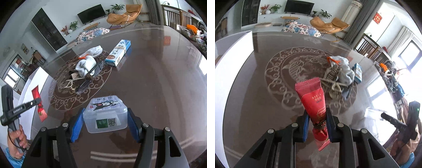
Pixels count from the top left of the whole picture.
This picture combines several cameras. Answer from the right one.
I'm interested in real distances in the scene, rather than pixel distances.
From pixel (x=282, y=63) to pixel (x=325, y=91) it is 6.9 inches.
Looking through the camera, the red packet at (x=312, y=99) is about 3.8 inches away.
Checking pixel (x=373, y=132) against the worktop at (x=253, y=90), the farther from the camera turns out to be pixel (x=373, y=132).
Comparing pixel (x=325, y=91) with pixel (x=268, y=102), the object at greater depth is pixel (x=325, y=91).
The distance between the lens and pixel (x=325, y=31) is 53.1 inches.
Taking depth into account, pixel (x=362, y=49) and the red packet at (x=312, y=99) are 95.5 inches apart.
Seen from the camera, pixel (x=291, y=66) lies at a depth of 10.0 inches.
